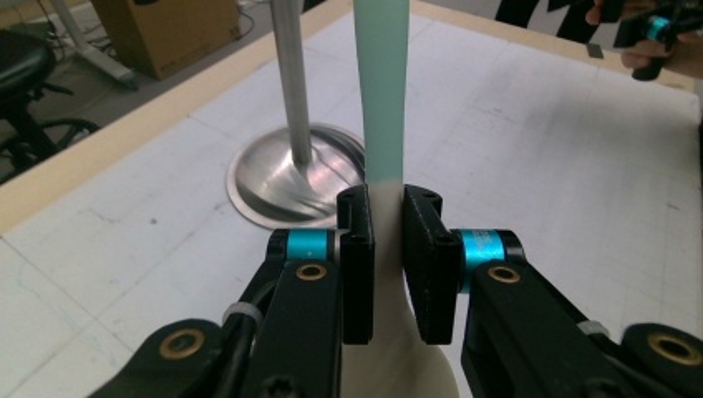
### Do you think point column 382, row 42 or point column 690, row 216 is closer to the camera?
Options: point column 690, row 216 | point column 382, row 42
point column 382, row 42

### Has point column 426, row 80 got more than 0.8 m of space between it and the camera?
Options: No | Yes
No

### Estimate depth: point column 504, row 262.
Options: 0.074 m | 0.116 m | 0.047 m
0.074 m

